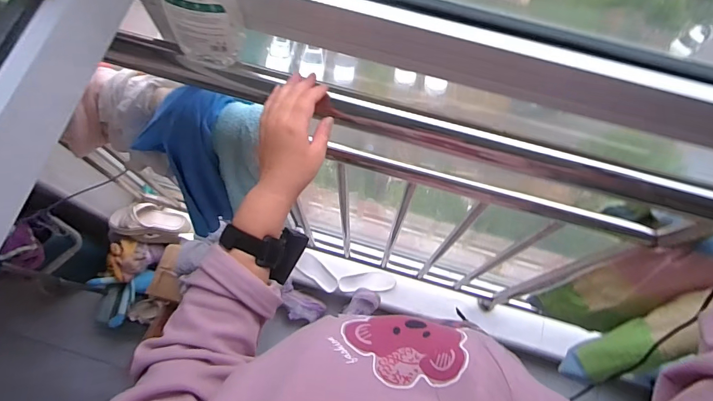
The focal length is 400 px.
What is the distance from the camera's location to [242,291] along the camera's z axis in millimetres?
434

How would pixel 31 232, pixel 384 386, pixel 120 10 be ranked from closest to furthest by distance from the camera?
pixel 384 386 → pixel 120 10 → pixel 31 232

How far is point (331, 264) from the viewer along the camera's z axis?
4.867 ft

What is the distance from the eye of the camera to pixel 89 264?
1499 mm

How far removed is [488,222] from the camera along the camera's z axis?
4.372 ft

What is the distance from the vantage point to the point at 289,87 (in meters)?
0.51

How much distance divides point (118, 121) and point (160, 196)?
2.948ft

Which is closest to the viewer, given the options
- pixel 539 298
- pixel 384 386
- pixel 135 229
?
pixel 384 386

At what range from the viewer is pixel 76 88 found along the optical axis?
449 millimetres

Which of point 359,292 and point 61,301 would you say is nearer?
point 359,292

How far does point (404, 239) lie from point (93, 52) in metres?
1.28

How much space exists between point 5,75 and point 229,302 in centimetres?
29.8

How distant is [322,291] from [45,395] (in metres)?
0.96

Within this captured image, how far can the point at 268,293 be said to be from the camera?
1.465 ft

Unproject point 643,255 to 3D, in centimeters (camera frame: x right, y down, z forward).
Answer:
(45.3, 8.8, 62.5)

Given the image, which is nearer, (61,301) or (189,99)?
(189,99)

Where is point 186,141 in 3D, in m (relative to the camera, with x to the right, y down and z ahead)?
(-0.280, -0.097, 0.674)

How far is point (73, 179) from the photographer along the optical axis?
1.34 metres

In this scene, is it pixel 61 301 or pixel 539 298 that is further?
pixel 61 301

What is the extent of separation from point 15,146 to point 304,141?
27.7 cm

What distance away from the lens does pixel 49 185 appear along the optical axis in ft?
4.20

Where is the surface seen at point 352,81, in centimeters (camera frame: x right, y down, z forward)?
(-0.8, -23.1, 79.3)

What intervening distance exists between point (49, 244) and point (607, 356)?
1496 mm
